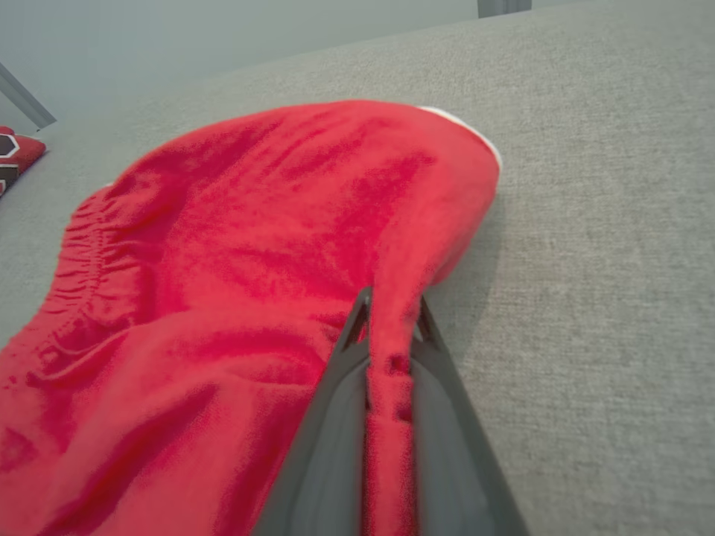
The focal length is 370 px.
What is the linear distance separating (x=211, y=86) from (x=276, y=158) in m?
0.261

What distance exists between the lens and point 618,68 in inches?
6.65

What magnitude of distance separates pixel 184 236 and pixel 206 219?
0.011 m

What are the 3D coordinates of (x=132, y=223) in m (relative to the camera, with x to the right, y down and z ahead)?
(-0.077, -0.015, 0.129)

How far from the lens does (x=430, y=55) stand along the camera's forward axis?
0.235m

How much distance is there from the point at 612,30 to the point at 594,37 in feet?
0.042

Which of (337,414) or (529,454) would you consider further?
(529,454)

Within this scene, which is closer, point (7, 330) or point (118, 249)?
point (118, 249)

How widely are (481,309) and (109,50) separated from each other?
2.891 ft

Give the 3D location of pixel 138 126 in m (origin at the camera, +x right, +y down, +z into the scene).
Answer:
(-0.182, -0.117, 0.309)

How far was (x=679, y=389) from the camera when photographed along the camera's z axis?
8.9 cm

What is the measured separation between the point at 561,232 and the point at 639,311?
1.39 inches

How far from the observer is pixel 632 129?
14.2 cm

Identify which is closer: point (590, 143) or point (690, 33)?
point (590, 143)

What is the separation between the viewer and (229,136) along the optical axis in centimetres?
12.1

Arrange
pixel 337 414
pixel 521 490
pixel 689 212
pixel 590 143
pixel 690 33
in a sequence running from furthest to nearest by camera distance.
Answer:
1. pixel 690 33
2. pixel 590 143
3. pixel 689 212
4. pixel 521 490
5. pixel 337 414

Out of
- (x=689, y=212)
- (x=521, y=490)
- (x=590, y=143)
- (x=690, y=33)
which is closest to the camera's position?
(x=521, y=490)

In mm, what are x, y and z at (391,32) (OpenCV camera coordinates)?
(53, -362, 557)

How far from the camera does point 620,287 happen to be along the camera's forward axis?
0.355 feet

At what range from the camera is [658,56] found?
0.167 meters

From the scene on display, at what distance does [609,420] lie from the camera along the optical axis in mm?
91

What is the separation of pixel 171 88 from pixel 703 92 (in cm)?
39.9

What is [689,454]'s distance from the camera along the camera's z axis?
0.268 feet
